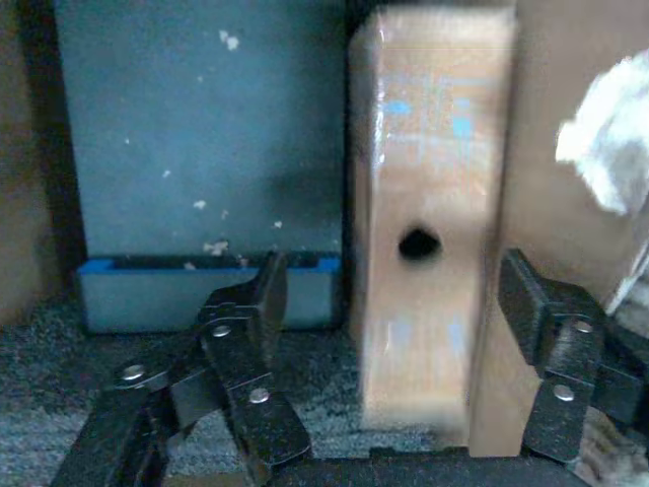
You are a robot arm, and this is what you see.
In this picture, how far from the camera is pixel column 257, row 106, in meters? 0.224 meters
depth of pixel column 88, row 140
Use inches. 9.0 inches
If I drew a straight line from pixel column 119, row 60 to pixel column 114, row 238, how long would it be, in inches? 3.5 inches
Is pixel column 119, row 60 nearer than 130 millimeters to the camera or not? No
